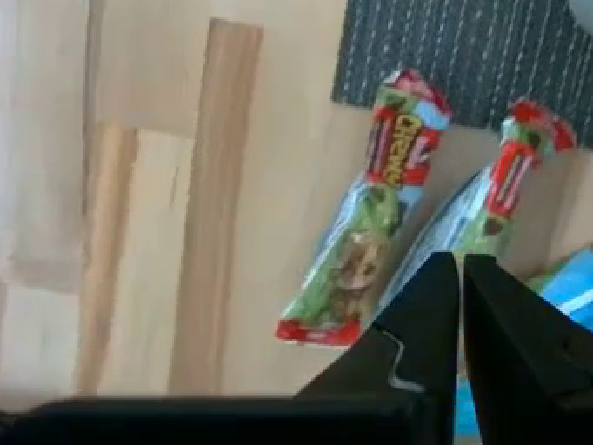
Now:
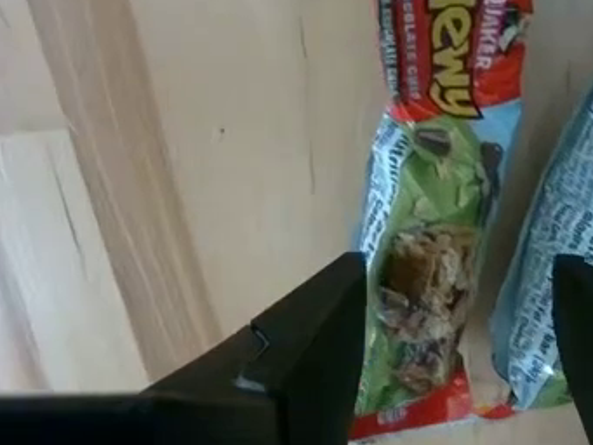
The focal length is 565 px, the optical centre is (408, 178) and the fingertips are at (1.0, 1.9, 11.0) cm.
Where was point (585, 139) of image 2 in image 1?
[449, 213]
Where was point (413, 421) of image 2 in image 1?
[329, 340]
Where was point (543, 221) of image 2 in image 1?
[423, 245]
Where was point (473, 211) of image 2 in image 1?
[387, 229]
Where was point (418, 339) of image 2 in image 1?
[345, 286]
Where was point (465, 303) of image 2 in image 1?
[373, 273]
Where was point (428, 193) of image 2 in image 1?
[370, 216]
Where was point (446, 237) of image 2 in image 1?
[372, 238]
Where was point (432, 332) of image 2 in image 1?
[353, 284]
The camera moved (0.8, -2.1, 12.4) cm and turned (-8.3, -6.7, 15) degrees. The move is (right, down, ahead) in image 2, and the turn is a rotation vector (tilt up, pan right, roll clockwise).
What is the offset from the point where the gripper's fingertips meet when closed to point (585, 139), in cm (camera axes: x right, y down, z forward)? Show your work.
In image 1: (449, 213)
Lens distortion: small
Without the rotation = (449, 213) rotated by (8.3, 6.7, -15) degrees = (513, 111)
Shift in x = 513 - 585 = -72 px
Pixels from centre = 513 - 408 = 105 px
Depth = (focal length * move right - pixels from centre * move ahead) / shift = (565 * 0.8 - 105 * 12.4) / (-72) = (452 - 1302) / (-72) = -850 / (-72) = 11.8 cm
Right of the camera = (x - centre x) * depth / focal length = (585 - 408) * 11.8 / 565 = 3.7 cm
Down from the camera = (y - centre y) * depth / focal length = (139 - 178) * 11.8 / 565 = -0.8 cm
Offset = (right, down, depth) - fingertips = (3.7, -0.8, 11.8) - (1.0, 1.9, 11.0) = (2.7, -2.7, 0.8) cm
Would the fingertips close on that exact spot? no
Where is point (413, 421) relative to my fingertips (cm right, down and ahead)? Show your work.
In image 1: (329, 340)
Lens distortion: small
Without the rotation = (329, 340) rotated by (8.3, 6.7, -15) degrees = (429, 260)
Shift in y = 260 - 421 = -161 px
Pixels from centre = 260 - 178 = 82 px
Depth = (focal length * move down - pixels from centre * move ahead) / shift = (565 * (-2.1) - 82 * 12.4) / (-161) = (-1186.5 - 1016.8) / (-161) = -2203.3 / (-161) = 13.7 cm
Right of the camera = (x - centre x) * depth / focal length = (413 - 408) * 13.7 / 565 = 0.1 cm
Down from the camera = (y - centre y) * depth / focal length = (421 - 178) * 13.7 / 565 = 5.9 cm
Offset = (right, down, depth) - fingertips = (0.1, 5.9, 13.7) - (1.0, 1.9, 11.0) = (-0.9, 4.0, 2.7) cm
Would the fingertips close on that exact spot? no
